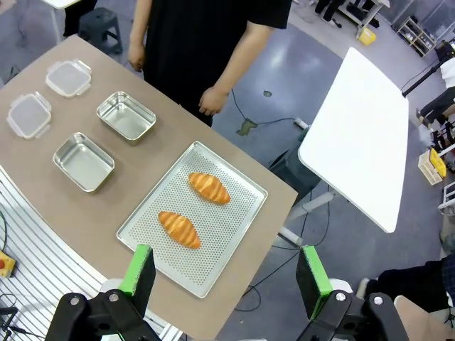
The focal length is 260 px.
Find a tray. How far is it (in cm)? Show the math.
Position in the image: (222, 225)
Edge pixels: (154, 187), (236, 247)
Size in the image = sqrt((236 - 154)**2 + (247 - 187)**2) = 102 px
Actual size ~ 30.8 cm
Distance from the camera = focal length * actual size / size in the image = 260 * 30.8 / 102 = 78.5 cm
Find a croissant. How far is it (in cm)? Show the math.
Position in the image: (179, 227)
Edge pixels: (167, 211), (194, 248)
Size in the image = sqrt((194 - 167)**2 + (248 - 211)**2) = 46 px
Actual size ~ 12.8 cm
Distance from the camera = focal length * actual size / size in the image = 260 * 12.8 / 46 = 72.3 cm
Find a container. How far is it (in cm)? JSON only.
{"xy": [121, 111], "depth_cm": 82.8}
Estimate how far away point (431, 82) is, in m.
4.133
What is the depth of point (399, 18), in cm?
444.6
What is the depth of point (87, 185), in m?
0.699
